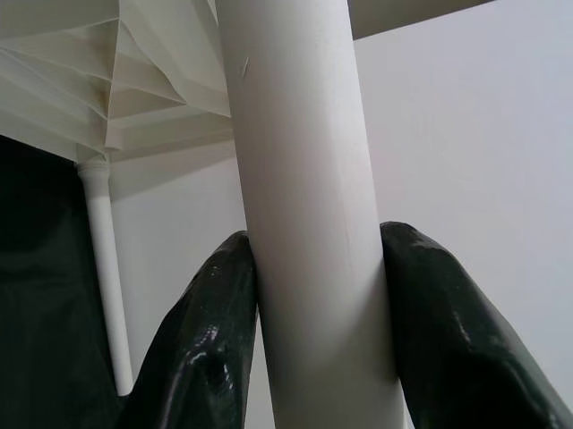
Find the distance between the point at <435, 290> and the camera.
64 millimeters.
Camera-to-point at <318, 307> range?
74 millimeters.
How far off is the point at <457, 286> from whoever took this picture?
64 millimeters.
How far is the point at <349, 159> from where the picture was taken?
78 millimeters.
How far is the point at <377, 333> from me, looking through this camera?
75 millimeters.
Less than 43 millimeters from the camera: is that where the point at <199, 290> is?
No.
